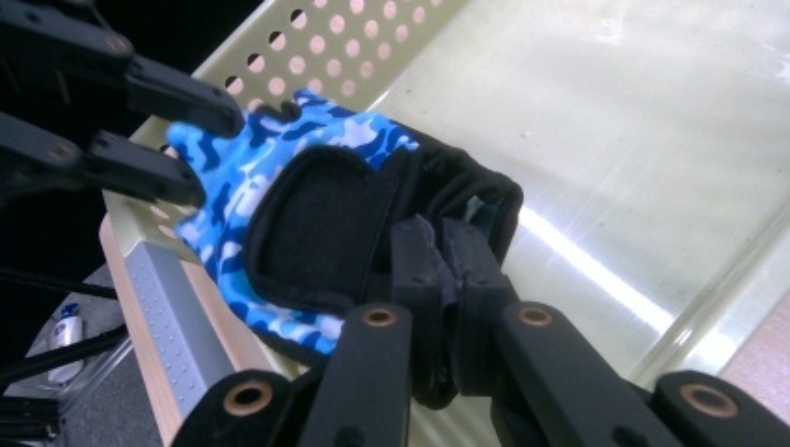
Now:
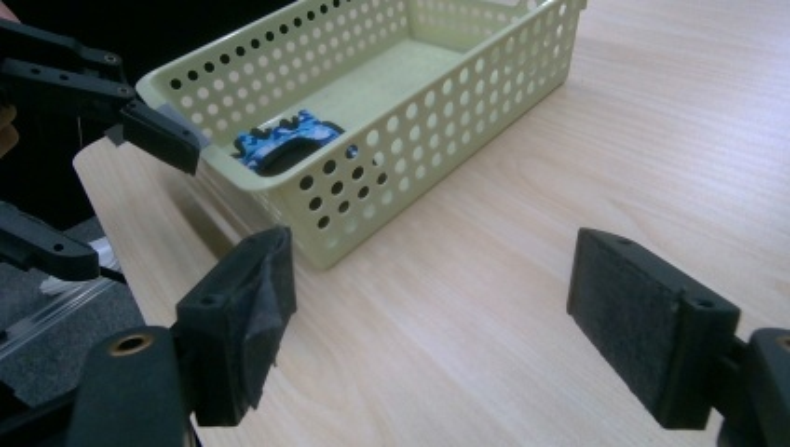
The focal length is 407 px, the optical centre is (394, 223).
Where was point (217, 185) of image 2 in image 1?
hidden
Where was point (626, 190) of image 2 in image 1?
out of view
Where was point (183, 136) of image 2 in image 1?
moved
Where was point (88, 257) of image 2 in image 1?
moved
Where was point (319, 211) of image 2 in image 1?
out of view
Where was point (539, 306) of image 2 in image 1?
out of view
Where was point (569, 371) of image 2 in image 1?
out of view
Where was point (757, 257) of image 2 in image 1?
out of view
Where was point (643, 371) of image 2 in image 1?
on the gripper
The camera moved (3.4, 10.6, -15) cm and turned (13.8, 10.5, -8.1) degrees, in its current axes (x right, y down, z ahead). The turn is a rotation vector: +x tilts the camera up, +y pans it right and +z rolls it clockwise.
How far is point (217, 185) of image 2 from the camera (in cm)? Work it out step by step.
Match in image 1: hidden, so can't triangulate
Depth ≈ 33.8 cm
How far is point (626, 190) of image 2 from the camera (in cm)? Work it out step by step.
Match in image 1: out of view, so can't triangulate
Depth ≈ 25.4 cm
